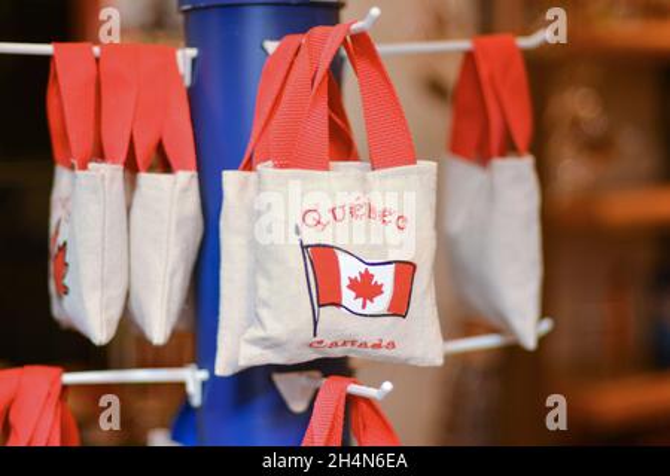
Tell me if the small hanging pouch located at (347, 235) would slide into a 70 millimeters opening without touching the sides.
No
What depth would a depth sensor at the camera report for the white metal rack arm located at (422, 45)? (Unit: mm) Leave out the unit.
1144
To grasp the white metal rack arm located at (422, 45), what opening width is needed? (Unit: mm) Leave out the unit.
9
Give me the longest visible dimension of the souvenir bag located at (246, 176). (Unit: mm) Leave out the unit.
238
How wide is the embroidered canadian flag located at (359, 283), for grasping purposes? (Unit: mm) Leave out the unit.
70
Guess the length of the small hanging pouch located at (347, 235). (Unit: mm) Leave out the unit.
209
